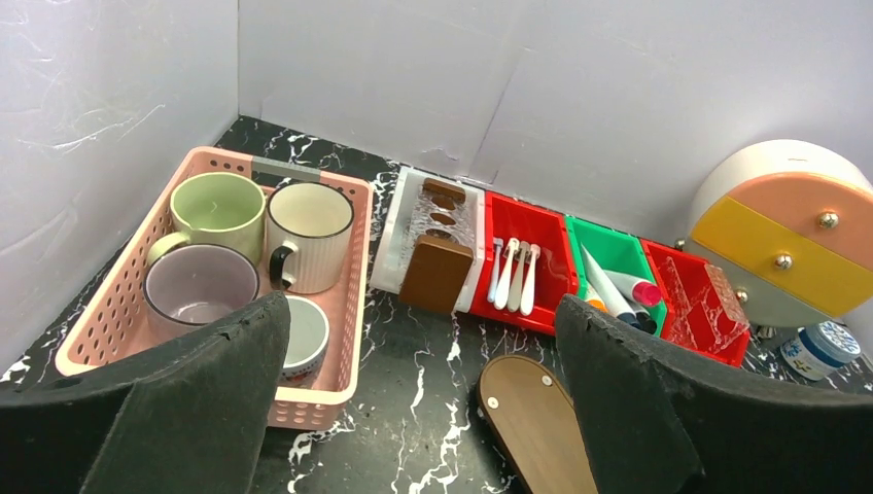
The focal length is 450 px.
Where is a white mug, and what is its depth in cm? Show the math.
Position in the image: (310, 211)
Opposite edges: (267, 238), (349, 238)
Span in the image = 349 - 267 = 82 px
True span: about 8.2 cm
Depth = focal length * true span / span in the image = 450 * 8.2 / 82 = 45.0 cm
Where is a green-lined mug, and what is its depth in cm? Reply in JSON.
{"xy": [216, 201], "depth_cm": 46.8}
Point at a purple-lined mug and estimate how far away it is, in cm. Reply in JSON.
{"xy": [201, 283], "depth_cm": 41.7}
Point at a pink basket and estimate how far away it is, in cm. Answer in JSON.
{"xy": [110, 334], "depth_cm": 36.1}
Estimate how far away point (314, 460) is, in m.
0.380
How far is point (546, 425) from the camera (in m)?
0.441
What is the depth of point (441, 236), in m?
0.502
